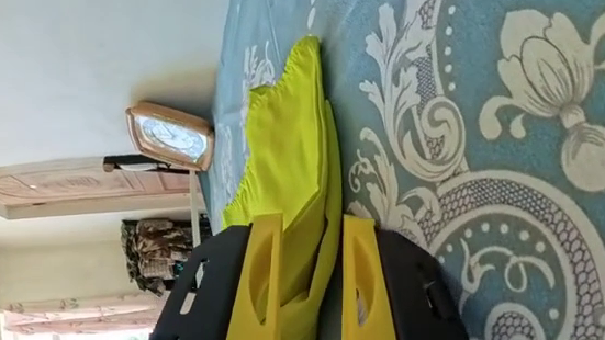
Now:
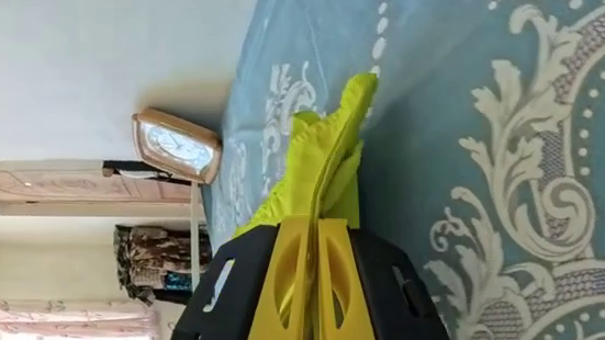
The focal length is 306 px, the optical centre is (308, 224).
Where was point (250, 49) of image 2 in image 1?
[229, 36]
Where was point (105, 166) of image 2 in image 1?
[106, 161]
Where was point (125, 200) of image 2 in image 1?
[129, 194]
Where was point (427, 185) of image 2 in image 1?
[343, 133]
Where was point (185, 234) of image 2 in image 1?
[188, 223]
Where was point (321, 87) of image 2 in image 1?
[277, 61]
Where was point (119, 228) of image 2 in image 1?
[125, 222]
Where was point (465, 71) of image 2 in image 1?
[362, 22]
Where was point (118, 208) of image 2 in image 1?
[122, 203]
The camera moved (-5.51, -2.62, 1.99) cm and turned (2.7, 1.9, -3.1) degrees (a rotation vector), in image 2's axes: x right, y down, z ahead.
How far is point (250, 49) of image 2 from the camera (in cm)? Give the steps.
Same point in image 1: (229, 36)
Lens distortion: too large to triangulate
Depth ≈ 66.6 cm
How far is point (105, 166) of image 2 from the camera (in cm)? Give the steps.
Same point in image 1: (106, 161)
Lens distortion: too large to triangulate
Depth ≈ 134.6 cm
